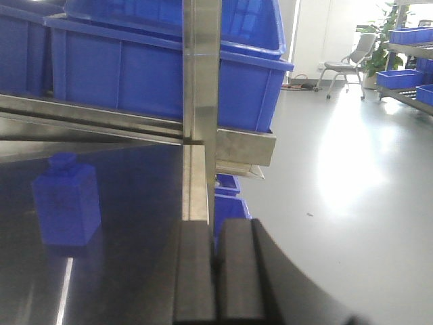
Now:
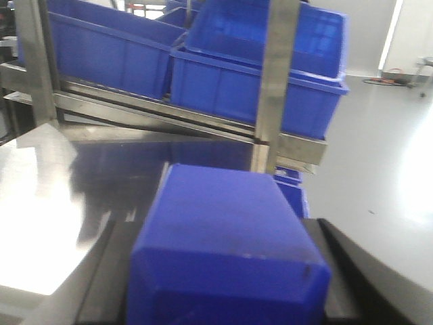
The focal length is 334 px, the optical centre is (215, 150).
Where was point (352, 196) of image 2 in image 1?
[285, 199]
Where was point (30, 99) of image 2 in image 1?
out of view
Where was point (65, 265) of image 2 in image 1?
out of view
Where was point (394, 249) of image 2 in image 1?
[337, 250]
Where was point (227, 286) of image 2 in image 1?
out of view
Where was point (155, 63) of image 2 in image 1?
[24, 44]
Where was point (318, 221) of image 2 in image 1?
on the gripper
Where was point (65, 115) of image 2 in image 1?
out of view
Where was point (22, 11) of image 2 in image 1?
out of view
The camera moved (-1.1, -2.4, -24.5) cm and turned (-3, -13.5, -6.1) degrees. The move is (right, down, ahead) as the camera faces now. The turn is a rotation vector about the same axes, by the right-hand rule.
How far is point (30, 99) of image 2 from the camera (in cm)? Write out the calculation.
Same point in image 1: out of view, so can't triangulate
Depth by eye ≈ 97.0 cm
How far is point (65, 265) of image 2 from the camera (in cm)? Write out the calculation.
Same point in image 1: out of view, so can't triangulate
Depth by eye ≈ 44.6 cm
